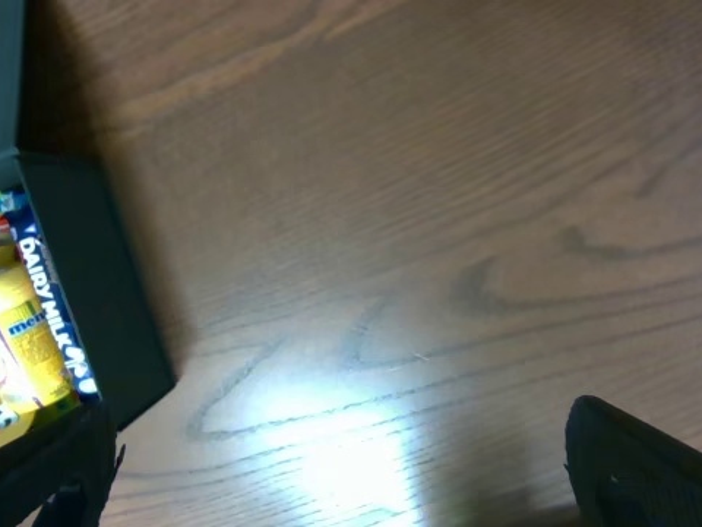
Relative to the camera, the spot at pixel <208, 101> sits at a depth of 0.336 m.
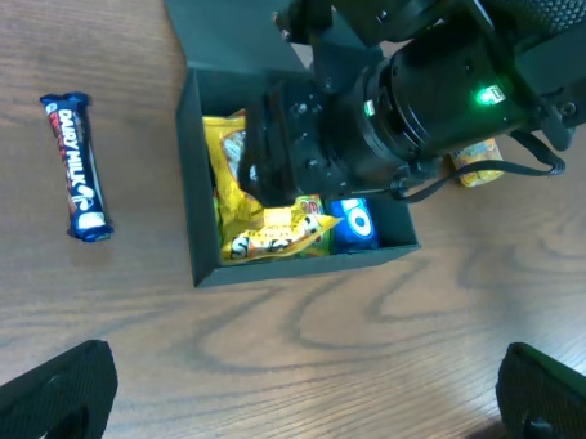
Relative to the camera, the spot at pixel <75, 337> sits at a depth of 0.332 m.
